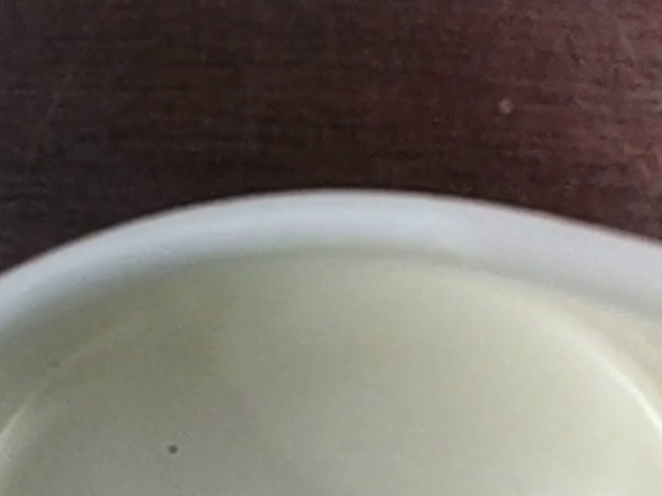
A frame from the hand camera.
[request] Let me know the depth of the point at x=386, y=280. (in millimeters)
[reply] ~85 millimeters.
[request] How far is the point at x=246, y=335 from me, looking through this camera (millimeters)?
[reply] ~87 millimeters.
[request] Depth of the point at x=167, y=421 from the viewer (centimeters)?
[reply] ~9 centimeters.
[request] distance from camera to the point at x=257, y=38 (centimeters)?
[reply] ~9 centimeters.
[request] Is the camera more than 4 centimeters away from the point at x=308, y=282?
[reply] Yes.
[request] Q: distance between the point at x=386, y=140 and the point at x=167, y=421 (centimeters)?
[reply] ~5 centimeters.
